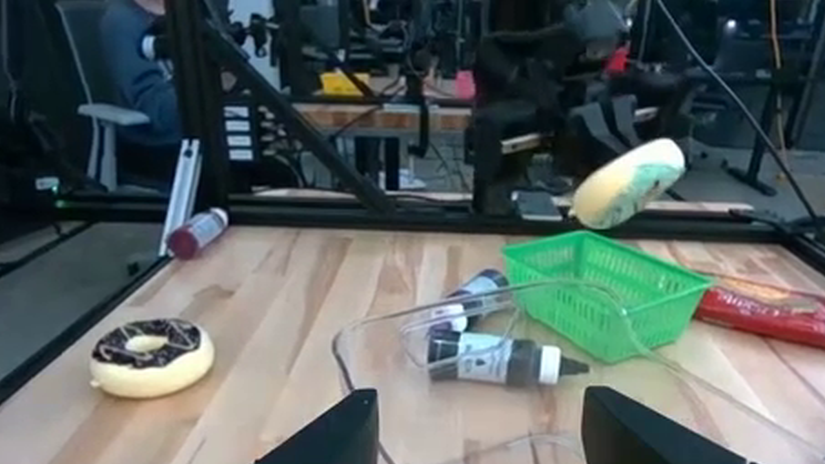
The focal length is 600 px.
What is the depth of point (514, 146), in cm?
44.2
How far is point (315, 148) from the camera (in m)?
0.713
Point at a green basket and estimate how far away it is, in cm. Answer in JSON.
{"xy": [547, 253], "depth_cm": 54.2}
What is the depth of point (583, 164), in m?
0.451
